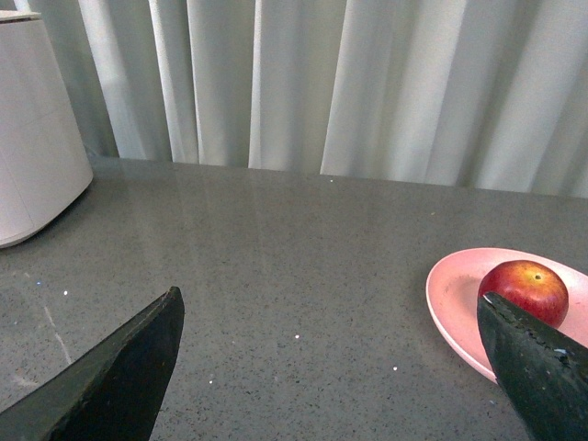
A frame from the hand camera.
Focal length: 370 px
Q: If the gripper's fingertips are the origin and the axes are the camera's (x right, y down, z forward), what are the apple's coordinates in cm?
A: (22.6, 3.7, 25.6)
